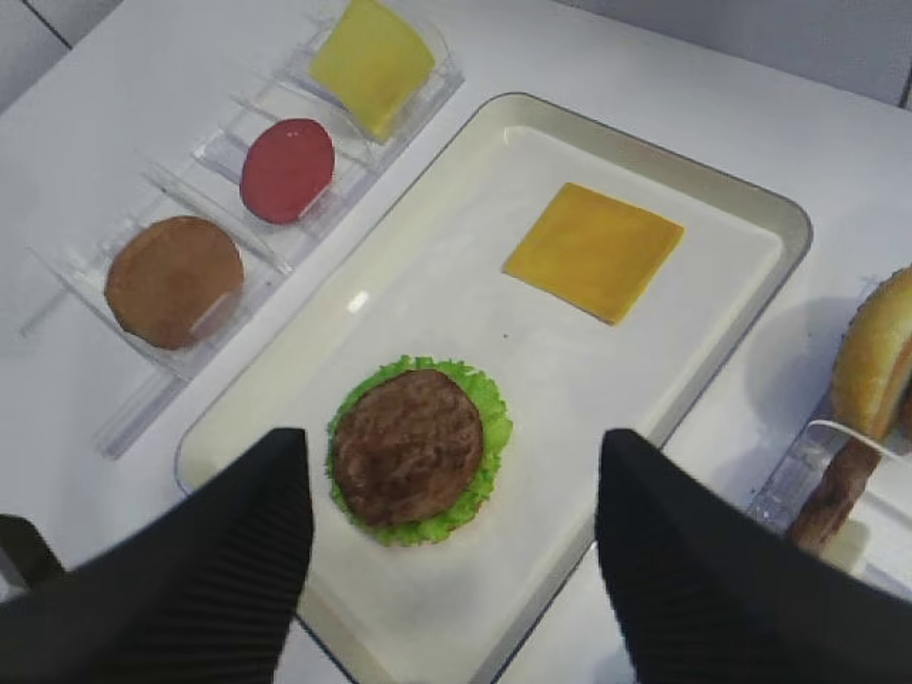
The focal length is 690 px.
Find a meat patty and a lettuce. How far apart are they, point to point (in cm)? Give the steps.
Meat patty: pixel (409, 442), depth ≈ 39.9 cm
Lettuce: pixel (432, 530), depth ≈ 38.8 cm
Offset across the image ≈ 4.9 cm
Depth offset = 39.9 − 38.8 = 1.1 cm
Total distance = √(offset across the image² + depth offset²) = √(4.9² + 1.1²) = 5.0 cm
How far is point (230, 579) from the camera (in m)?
0.083
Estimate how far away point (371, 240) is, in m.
0.501
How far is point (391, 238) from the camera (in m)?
0.510
